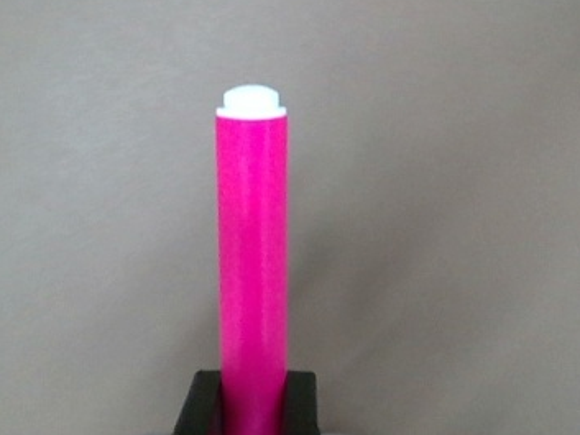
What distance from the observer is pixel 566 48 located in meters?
0.358

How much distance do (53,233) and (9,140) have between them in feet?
0.177

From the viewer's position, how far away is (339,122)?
348 mm

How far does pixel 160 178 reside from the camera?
0.340m

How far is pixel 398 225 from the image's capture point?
0.357 m

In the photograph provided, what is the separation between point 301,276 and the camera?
0.354 metres

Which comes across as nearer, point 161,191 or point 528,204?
point 161,191

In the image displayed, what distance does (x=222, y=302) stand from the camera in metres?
0.140

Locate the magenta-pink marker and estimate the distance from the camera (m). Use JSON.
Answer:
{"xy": [253, 243], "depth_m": 0.132}

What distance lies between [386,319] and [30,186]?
206mm

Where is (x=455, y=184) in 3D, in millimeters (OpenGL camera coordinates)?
(94, 19, -359)

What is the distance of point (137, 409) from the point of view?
0.351 m

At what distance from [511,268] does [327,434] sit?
0.139 metres

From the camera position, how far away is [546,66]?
358mm

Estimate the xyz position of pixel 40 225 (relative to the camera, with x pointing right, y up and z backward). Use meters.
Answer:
(-0.131, -0.004, -0.335)

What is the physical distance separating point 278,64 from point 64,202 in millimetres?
135

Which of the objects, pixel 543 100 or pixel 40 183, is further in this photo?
pixel 543 100
